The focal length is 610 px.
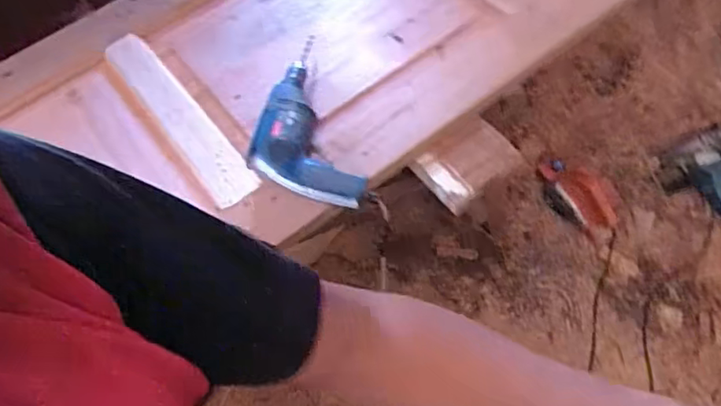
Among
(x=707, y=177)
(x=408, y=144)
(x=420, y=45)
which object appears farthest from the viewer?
(x=707, y=177)

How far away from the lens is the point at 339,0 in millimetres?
1131

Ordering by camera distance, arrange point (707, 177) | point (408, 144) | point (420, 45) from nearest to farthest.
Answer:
point (408, 144) < point (420, 45) < point (707, 177)

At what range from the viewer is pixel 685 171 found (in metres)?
1.764

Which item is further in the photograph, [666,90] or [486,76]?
[666,90]

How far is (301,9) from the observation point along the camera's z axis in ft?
3.648

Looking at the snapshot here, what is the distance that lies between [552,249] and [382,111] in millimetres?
998

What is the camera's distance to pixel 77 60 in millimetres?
1142

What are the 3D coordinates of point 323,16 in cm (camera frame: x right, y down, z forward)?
(-6.9, -34.3, 111.3)

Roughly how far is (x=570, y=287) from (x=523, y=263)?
5.69 inches

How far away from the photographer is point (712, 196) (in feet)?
5.744

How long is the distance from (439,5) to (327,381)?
84.7 cm

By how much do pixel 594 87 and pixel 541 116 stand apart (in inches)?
7.30

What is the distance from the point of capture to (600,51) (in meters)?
1.780

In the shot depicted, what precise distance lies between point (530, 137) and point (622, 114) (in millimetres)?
294

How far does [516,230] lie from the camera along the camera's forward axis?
174.8 centimetres

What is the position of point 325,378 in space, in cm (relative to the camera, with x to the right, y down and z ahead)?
(-2.5, 12.3, 42.7)

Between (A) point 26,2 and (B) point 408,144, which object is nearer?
(B) point 408,144

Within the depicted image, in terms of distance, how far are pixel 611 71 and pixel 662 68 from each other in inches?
8.95

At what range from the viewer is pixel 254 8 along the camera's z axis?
1.122 meters

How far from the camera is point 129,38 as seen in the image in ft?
3.642

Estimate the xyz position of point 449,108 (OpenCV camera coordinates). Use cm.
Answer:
(13.7, -14.7, 93.8)

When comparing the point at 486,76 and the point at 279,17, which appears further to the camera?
the point at 279,17
